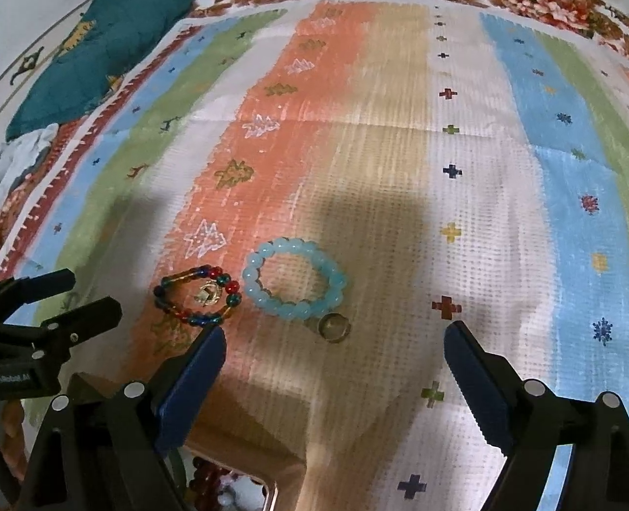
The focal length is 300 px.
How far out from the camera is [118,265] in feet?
0.809

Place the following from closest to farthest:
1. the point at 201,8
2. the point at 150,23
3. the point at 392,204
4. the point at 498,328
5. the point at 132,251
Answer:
the point at 498,328, the point at 392,204, the point at 132,251, the point at 150,23, the point at 201,8

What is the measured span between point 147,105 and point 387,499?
1.812ft

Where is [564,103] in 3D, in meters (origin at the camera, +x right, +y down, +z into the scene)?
(0.306, -0.190, 0.241)

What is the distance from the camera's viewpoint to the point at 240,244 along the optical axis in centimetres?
23.2

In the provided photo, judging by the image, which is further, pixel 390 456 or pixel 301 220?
pixel 301 220

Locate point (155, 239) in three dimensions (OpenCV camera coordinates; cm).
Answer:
(-14.7, -1.4, 25.1)

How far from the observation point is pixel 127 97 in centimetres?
43.4

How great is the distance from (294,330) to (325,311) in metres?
0.024

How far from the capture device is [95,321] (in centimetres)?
13.1

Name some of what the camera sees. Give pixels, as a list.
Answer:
- pale blue bracelet [294,281]
- small ring [334,326]

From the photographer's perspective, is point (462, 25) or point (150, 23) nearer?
point (462, 25)

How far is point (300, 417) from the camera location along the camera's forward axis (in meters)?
0.169

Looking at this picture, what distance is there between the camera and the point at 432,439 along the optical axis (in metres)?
0.141

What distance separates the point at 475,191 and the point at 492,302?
0.092 metres

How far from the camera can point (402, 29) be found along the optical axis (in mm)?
360

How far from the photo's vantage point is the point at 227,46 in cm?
42.6

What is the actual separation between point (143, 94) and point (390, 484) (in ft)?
1.996
